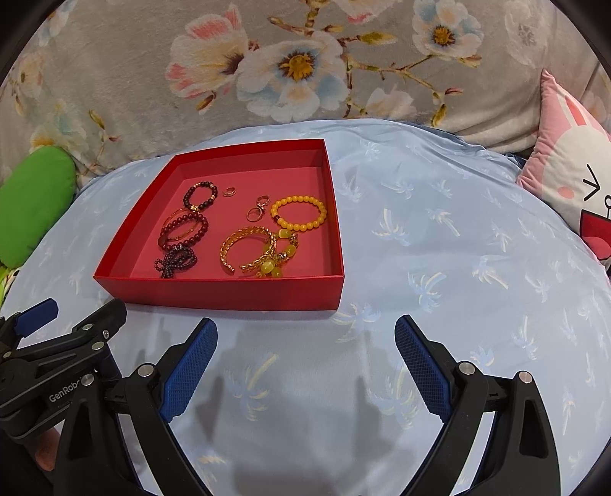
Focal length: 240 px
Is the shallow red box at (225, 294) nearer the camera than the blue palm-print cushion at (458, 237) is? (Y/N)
Y

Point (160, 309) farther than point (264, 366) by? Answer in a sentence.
With point (264, 366) set to zero depth, point (160, 309) sits at 3.0 cm.

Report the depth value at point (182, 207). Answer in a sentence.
The distance between the camera and point (182, 207) comes out to 29.8 cm.

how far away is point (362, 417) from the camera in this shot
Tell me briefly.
Point (362, 417) is at a depth of 13.4 cm.

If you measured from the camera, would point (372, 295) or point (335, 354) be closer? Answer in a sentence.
Between point (372, 295) and point (335, 354), the one closer to the camera is point (335, 354).

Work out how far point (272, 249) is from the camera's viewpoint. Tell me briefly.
Point (272, 249) is at a depth of 22.2 cm.

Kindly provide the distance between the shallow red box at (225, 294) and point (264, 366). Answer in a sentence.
Taking depth into account, the shallow red box at (225, 294) and point (264, 366) are 6.2 cm apart.

